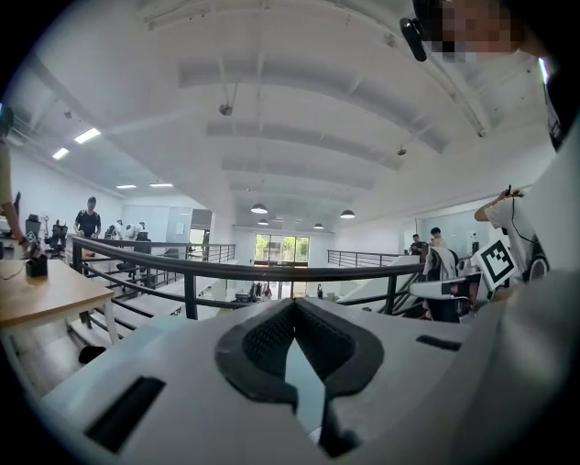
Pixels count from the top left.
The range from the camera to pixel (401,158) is 3.10 m.
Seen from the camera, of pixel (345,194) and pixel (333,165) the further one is pixel (345,194).
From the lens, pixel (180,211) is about 4.53 m away.
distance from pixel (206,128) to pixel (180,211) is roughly 3.38 m
